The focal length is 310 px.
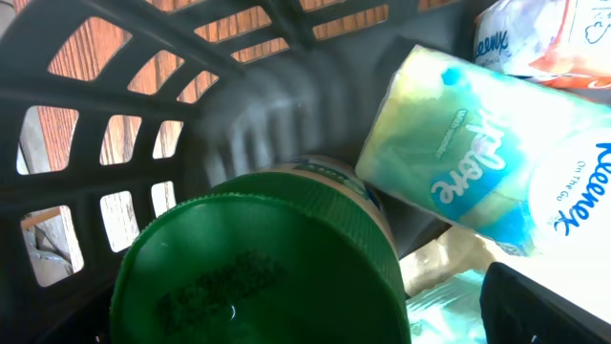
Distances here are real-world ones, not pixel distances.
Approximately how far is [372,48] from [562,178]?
78 millimetres

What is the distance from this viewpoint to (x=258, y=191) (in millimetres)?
60

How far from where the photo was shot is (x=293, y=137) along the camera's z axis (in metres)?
0.14

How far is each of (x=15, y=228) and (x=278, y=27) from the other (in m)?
0.09

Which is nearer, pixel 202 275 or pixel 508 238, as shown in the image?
pixel 202 275

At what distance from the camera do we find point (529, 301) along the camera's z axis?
7.4cm

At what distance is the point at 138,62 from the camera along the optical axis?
0.290 feet

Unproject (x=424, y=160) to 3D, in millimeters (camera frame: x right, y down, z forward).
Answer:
(39, -4, 104)

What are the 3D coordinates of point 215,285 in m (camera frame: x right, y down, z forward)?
(-0.018, 0.022, 0.061)

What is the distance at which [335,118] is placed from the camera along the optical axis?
137mm

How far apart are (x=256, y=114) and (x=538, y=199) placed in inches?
4.34

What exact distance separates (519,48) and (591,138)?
33 millimetres

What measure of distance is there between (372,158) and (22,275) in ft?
0.35

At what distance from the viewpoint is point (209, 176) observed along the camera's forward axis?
14.9cm

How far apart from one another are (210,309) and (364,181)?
2.87 inches

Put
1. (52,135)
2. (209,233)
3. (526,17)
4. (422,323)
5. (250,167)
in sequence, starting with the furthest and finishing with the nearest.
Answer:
(52,135), (250,167), (422,323), (526,17), (209,233)

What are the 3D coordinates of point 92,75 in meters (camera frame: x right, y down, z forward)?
(-0.133, -0.061, 0.190)

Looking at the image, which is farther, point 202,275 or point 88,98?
point 88,98

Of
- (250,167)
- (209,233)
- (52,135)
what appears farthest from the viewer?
(52,135)

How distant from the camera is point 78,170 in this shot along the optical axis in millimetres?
93

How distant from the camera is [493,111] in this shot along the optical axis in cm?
9.6

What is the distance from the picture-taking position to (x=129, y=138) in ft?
0.63
